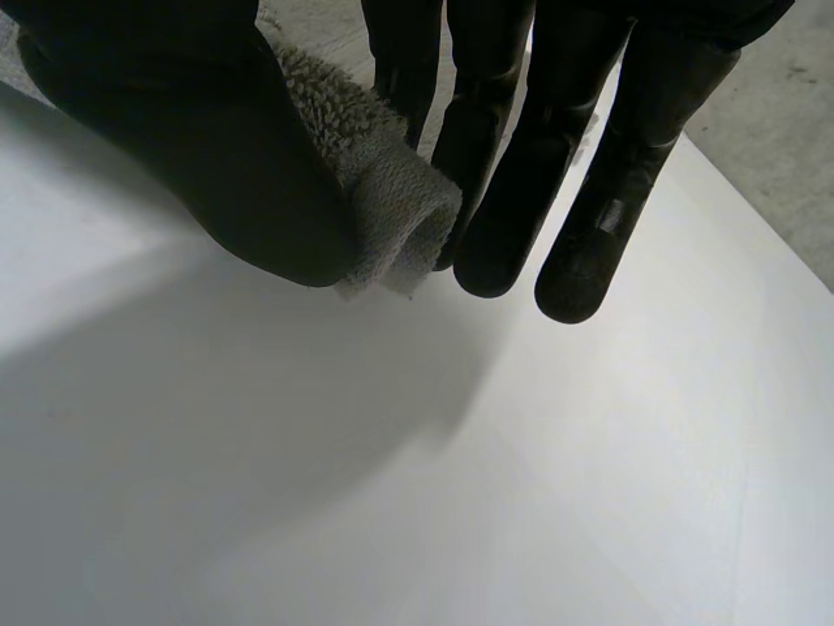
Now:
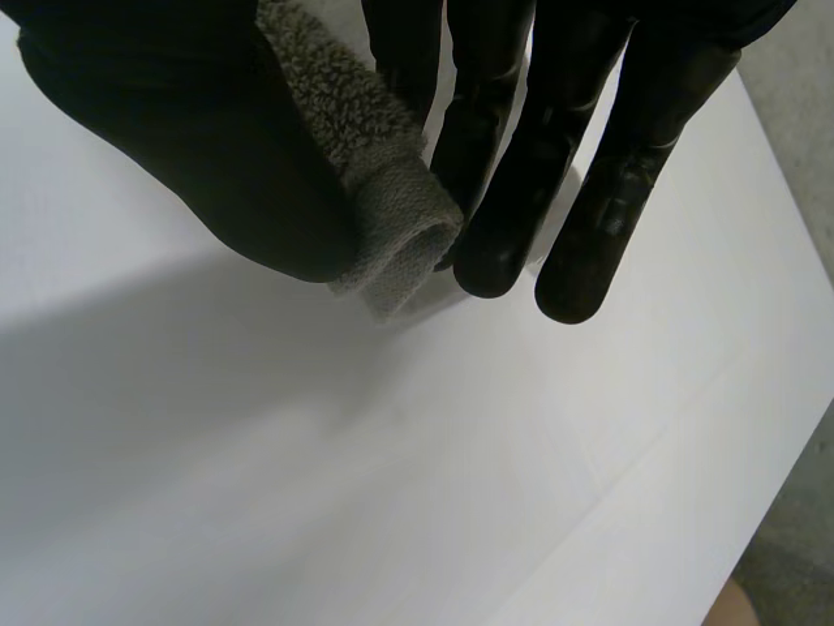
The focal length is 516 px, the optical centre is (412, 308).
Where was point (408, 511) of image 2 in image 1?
out of view
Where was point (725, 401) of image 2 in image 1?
[780, 417]
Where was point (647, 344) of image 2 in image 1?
[664, 371]
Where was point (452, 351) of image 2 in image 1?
[352, 505]
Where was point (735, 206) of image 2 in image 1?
[671, 178]
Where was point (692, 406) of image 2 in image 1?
[753, 441]
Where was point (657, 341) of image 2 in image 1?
[673, 361]
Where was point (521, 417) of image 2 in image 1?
[535, 588]
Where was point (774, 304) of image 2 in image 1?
[759, 278]
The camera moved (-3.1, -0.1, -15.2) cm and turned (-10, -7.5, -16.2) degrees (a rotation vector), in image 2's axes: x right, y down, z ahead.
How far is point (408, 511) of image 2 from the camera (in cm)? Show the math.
Match in image 1: out of view, so can't triangulate
Depth ≈ 25.4 cm
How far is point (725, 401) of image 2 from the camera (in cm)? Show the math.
Match in image 1: (780, 417)
Lens distortion: small
Without the rotation = (780, 417) rotated by (10, 7.5, 16.2) degrees = (837, 446)
Shift in x = 837 - 725 = 112 px
Pixels from centre = 837 - 412 = 425 px
Depth = (focal length × move right - pixels from centre × move ahead) / shift = (516 × (-3.1) - 425 × (-15.2)) / 112 = (-1599.6 - (-6460)) / 112 = 4860.4 / 112 = 43.4 cm
